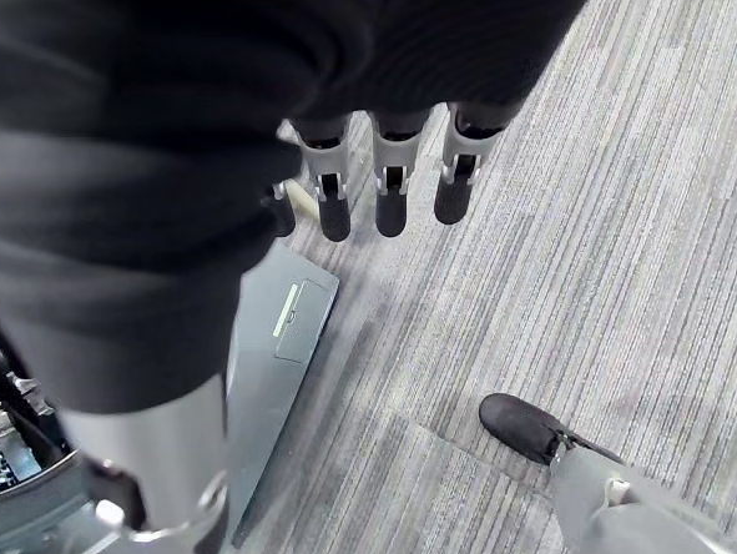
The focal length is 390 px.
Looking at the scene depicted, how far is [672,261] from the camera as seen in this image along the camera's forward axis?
0.574 m

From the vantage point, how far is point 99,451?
0.070 meters

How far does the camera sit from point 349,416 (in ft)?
1.985

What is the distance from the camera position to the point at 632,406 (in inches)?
21.04

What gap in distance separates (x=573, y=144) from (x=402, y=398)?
0.479m

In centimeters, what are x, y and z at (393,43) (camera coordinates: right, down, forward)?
(0.4, -3.9, 6.8)

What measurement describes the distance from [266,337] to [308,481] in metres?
0.232

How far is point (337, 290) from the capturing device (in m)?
0.671

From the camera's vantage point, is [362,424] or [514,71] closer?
[514,71]

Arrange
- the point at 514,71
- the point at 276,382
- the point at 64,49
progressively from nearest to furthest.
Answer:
the point at 64,49, the point at 514,71, the point at 276,382

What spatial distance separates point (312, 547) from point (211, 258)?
64.9 centimetres

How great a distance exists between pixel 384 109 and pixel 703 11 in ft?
2.846

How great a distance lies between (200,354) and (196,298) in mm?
15

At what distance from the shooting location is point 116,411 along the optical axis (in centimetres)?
6.6

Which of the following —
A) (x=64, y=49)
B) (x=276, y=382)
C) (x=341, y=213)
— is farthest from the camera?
(x=276, y=382)

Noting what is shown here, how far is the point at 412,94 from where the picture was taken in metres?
0.081

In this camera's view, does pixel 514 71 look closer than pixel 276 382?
Yes

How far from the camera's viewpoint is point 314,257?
27.88 inches

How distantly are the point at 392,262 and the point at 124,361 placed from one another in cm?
60.8

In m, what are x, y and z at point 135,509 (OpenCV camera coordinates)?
(-0.050, 0.050, 0.079)

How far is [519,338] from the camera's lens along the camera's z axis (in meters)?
0.588

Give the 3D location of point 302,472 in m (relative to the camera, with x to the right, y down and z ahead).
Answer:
(-0.104, 0.306, 0.598)

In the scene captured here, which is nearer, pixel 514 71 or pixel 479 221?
pixel 514 71
